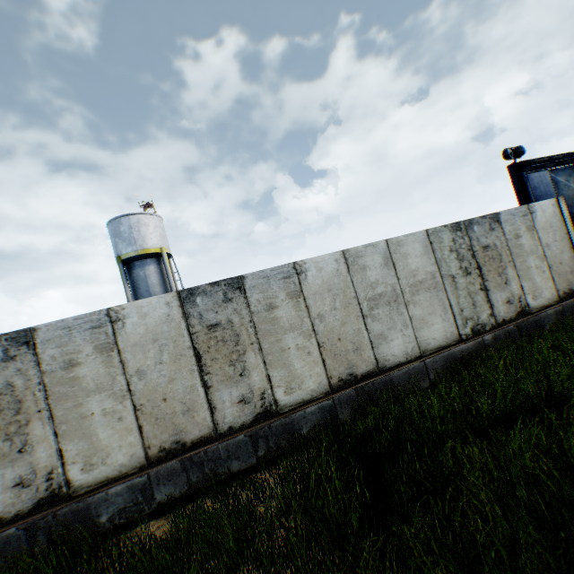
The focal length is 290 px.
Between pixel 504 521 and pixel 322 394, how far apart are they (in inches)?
142

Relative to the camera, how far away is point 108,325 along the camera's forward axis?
5.21 m

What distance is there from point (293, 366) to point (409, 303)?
320 centimetres

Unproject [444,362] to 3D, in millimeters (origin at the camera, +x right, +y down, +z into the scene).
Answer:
(3786, 1823, 6902)

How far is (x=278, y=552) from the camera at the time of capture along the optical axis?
3.35 meters

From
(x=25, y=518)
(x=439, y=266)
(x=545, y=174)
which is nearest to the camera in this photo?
(x=25, y=518)

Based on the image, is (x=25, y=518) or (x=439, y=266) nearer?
(x=25, y=518)

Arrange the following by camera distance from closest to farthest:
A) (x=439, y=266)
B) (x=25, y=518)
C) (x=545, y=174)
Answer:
(x=25, y=518) → (x=439, y=266) → (x=545, y=174)

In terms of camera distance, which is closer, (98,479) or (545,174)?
(98,479)

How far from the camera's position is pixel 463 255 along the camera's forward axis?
24.6ft

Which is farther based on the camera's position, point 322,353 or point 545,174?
point 545,174

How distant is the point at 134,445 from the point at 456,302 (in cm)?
772

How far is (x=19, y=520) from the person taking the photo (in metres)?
4.57

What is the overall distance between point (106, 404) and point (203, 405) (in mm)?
1650

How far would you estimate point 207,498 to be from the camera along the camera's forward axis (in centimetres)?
518

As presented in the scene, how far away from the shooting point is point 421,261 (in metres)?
7.14

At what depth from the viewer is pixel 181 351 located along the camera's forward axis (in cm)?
548

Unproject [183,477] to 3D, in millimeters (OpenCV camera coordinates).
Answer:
(-1875, 3450, 5195)

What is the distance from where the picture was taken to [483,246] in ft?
25.3

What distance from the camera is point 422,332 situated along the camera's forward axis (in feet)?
22.6

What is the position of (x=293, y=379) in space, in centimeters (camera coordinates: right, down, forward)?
(14, 193, 596)

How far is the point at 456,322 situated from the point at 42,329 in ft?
28.7

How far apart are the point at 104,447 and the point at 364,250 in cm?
642
